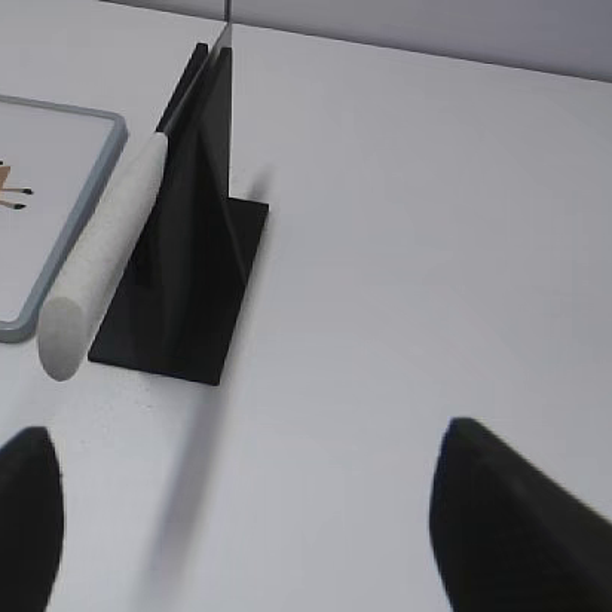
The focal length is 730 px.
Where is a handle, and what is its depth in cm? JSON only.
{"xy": [101, 260], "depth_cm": 26.8}
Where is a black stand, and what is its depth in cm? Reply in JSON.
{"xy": [176, 260], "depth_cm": 38.1}
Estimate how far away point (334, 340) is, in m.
0.441
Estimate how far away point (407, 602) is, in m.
0.346
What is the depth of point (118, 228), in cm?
28.2
